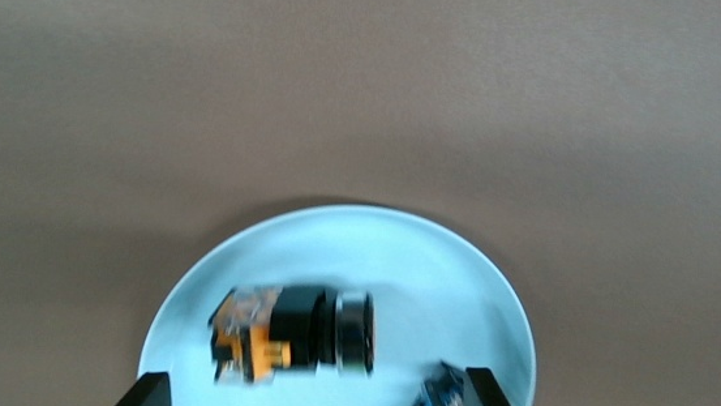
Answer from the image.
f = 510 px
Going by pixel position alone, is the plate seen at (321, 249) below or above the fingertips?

The plate seen at (321, 249) appears above the fingertips in the image.

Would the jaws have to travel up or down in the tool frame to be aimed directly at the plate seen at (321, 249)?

Move the gripper up.

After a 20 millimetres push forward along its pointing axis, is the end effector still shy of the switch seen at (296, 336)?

Yes.

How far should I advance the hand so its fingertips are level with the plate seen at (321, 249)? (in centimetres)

I'd say 7.1 centimetres.

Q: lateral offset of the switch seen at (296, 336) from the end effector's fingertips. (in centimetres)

1.2 centimetres left, more or less.

